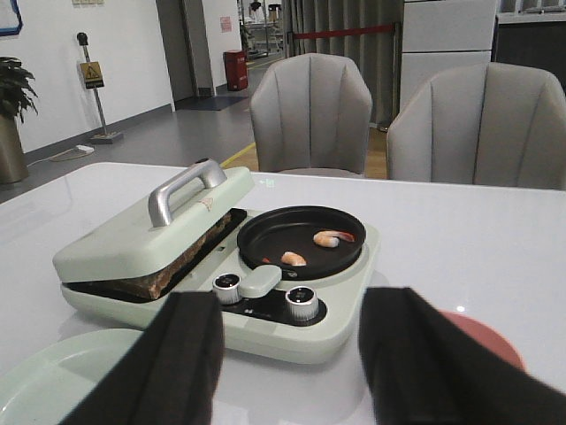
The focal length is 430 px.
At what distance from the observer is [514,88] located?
1.18m

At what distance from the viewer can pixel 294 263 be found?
515mm

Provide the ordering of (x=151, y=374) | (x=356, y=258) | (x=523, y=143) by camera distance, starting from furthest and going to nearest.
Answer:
(x=523, y=143)
(x=356, y=258)
(x=151, y=374)

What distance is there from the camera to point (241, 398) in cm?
42.2

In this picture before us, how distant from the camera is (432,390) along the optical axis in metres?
0.07

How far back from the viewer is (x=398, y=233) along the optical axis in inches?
27.48

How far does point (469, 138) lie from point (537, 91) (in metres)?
0.20

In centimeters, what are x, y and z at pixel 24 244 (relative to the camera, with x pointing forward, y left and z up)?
(76.2, 44.4, -7.4)

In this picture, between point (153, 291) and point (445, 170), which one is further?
point (445, 170)

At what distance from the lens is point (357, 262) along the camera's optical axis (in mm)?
515

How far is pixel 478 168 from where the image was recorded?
49.66 inches

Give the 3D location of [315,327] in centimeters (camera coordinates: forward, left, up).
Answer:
(41.8, -3.3, -11.9)

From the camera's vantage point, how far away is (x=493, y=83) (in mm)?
1219

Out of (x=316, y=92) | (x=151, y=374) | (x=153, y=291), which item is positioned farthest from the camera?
(x=316, y=92)

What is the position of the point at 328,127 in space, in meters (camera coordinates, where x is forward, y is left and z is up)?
(1.808, -0.199, 0.309)

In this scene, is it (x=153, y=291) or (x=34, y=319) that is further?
(x=34, y=319)

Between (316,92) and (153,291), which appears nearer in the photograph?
(153,291)

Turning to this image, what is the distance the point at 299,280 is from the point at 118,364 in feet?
1.37

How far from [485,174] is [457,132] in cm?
14.5

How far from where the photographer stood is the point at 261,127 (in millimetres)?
1766

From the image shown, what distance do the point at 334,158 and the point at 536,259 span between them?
1.27 m

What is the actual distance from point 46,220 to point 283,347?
24.93 inches
